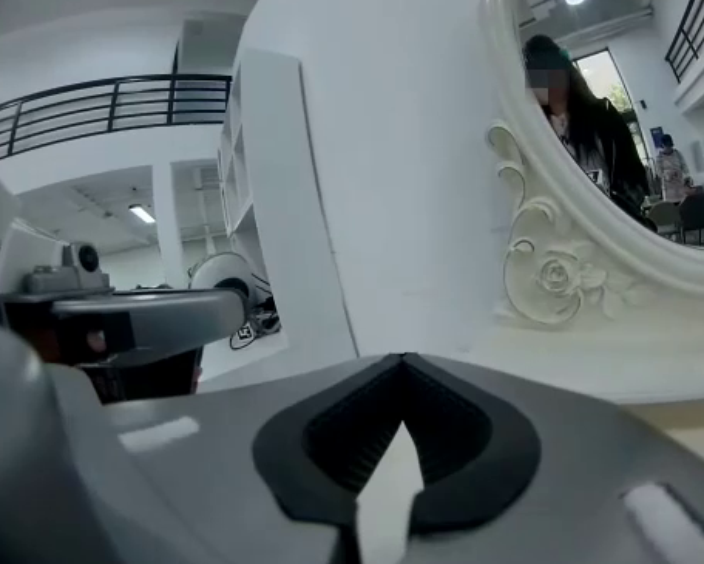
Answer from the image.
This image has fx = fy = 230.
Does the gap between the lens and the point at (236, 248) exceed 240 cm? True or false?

False

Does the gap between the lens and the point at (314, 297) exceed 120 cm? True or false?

False

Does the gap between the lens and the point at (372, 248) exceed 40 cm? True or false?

True

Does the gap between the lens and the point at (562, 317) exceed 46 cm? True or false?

False

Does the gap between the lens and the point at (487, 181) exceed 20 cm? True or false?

True

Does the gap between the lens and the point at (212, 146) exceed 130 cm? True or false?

True

